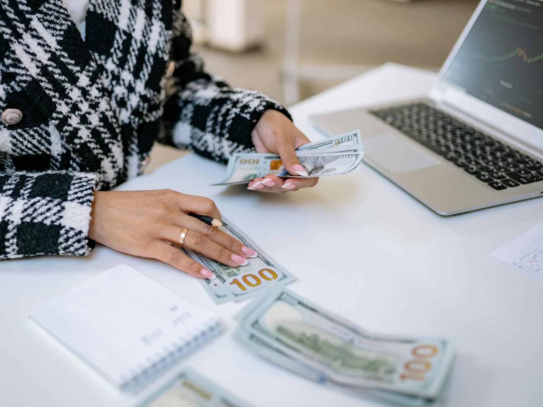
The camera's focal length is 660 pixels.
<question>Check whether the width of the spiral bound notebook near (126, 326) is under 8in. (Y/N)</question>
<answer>Y</answer>
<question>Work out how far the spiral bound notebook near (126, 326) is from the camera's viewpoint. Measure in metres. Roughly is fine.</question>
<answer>Looks like 0.48m.</answer>
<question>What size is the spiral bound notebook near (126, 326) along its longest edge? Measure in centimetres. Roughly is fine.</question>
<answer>14cm end to end.</answer>
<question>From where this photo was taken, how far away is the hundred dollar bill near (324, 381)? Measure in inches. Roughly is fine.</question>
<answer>18in.</answer>
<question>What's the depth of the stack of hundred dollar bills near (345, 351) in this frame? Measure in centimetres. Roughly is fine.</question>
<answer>Close to 46cm.</answer>
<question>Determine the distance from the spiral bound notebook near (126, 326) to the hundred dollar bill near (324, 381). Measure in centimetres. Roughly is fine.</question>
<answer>Estimated: 15cm.</answer>
